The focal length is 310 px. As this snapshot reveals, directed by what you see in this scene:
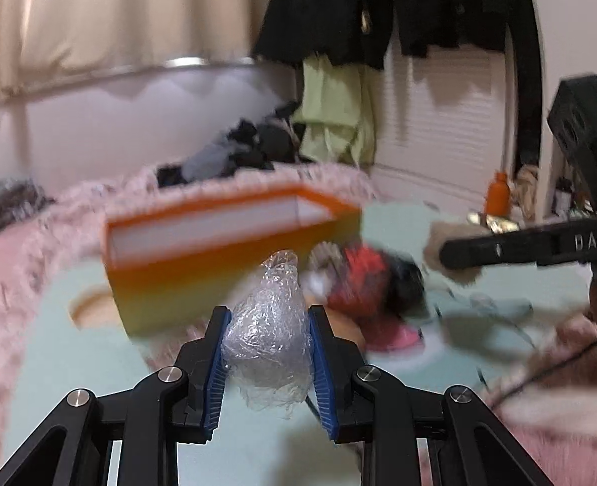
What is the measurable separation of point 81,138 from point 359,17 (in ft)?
4.077

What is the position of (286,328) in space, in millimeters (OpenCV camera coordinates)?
(-4, 31, 108)

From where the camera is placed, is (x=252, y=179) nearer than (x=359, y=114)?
Yes

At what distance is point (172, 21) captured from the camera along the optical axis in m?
1.049

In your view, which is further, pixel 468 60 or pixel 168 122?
pixel 168 122

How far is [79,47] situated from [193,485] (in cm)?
152.1

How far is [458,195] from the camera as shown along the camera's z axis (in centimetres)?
93.3

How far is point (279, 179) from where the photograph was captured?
85.5 cm

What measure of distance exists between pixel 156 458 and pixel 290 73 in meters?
1.734

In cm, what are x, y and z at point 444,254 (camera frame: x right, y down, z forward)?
(9.4, 0.7, 18.4)

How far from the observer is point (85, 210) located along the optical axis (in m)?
0.791

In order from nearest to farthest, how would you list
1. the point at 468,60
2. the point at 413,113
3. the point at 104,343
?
the point at 104,343 → the point at 468,60 → the point at 413,113

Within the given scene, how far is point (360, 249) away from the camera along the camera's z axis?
0.223 metres

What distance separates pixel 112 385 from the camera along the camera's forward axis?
0.543ft

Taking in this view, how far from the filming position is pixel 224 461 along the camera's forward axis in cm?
12.7

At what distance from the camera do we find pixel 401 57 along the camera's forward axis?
93.0 centimetres

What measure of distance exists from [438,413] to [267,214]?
0.329 m
